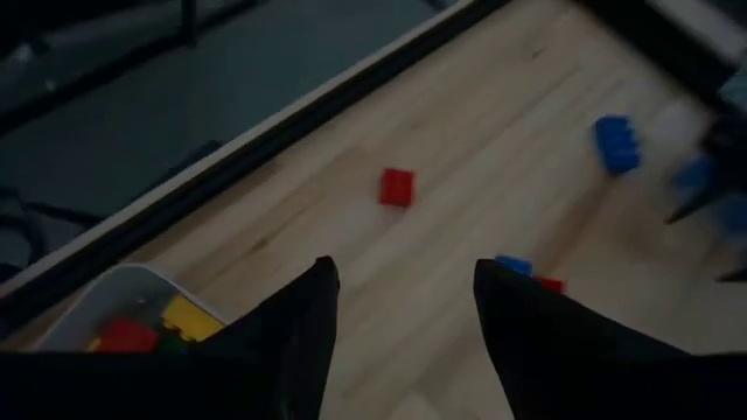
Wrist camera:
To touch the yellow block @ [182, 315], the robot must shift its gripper 15.7cm to the left, 11.5cm down and 14.4cm forward.
